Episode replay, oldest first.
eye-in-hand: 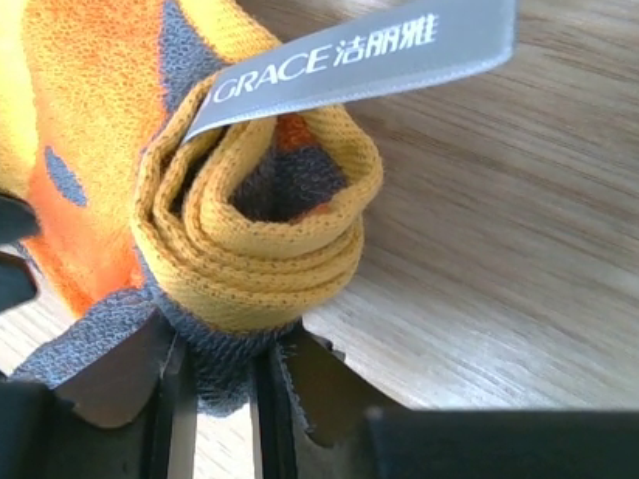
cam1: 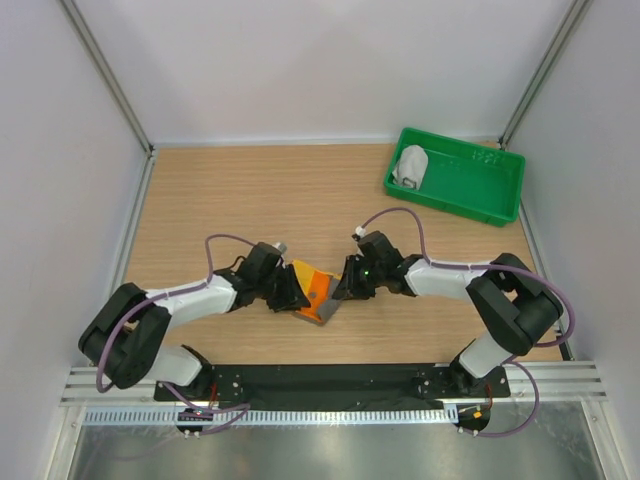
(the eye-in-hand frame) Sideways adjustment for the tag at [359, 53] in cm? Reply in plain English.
The left/right gap between the gripper fingers and the tag at [359, 53] measures 1.9 centimeters to the right.

